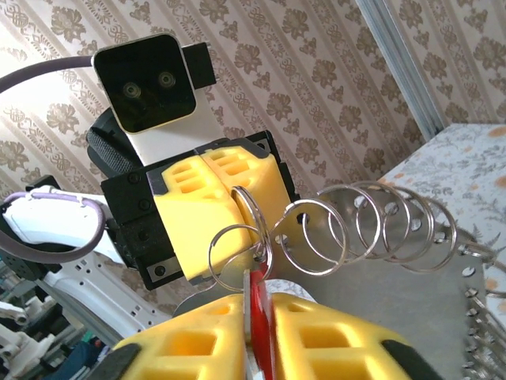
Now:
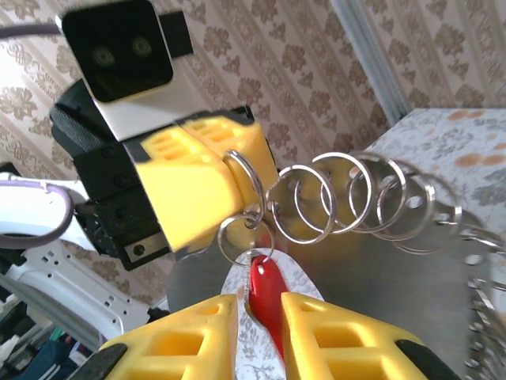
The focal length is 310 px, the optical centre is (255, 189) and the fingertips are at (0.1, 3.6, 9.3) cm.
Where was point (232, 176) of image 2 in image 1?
[240, 213]
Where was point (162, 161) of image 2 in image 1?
[178, 193]
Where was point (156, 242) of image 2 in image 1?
[176, 264]
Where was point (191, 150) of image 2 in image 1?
[207, 182]
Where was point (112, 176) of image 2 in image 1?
[137, 200]
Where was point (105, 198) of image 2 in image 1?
[130, 220]
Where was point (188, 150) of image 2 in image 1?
[204, 183]
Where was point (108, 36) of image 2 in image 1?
[136, 70]
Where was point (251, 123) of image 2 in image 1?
[265, 157]
